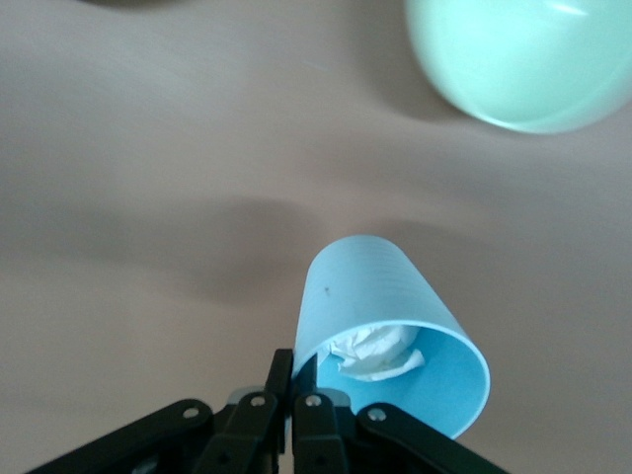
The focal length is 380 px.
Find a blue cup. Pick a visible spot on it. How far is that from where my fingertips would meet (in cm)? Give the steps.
Where the fingertips would meet: pixel (295, 385), depth ≈ 16.4 cm
Blue cup: pixel (362, 285), depth ≈ 15.3 cm
Forward = object depth - fingertip depth = 15.3 - 16.4 = -1.1 cm
Right of the fingertips ≈ 2.8 cm
Down from the fingertips ≈ -4.4 cm
Total distance = sqrt(forward^2 + right^2 + down^2) = sqrt((-1.1)^2 + 2.8^2 + (-4.4)^2) = 5.3 cm
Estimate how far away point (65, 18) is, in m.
0.23
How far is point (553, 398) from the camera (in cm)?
33.5
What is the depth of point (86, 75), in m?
0.24
